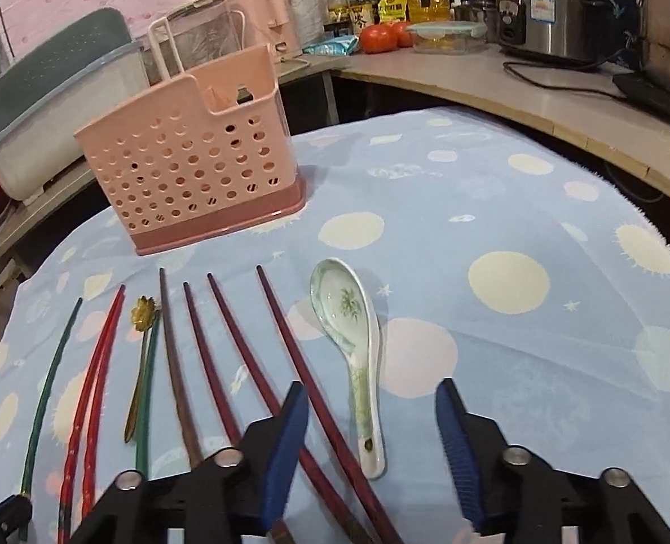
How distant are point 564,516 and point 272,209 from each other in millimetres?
292

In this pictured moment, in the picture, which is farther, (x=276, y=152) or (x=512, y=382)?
(x=276, y=152)

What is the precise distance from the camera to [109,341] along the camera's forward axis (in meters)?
0.23

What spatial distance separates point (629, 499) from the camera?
4.3 centimetres

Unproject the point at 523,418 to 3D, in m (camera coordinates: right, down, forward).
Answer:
(0.086, 0.066, 0.133)

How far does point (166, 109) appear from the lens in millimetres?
226

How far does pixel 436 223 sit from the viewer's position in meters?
0.25

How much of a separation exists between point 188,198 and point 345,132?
23.2 centimetres

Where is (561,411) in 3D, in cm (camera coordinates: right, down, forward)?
(10.6, 6.4, 13.0)

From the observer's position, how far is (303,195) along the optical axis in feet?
1.03

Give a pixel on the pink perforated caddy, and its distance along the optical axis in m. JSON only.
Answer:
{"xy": [191, 151], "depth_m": 0.255}

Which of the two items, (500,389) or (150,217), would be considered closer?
(500,389)

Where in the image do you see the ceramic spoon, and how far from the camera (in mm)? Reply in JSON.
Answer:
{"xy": [352, 354], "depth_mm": 182}

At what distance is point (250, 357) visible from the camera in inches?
7.55

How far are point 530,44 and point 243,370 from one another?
0.73m

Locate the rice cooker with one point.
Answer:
(546,10)

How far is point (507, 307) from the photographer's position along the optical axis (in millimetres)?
181

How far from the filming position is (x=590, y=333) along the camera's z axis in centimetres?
15.4

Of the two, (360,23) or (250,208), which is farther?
(360,23)

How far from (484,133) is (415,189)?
0.16 meters
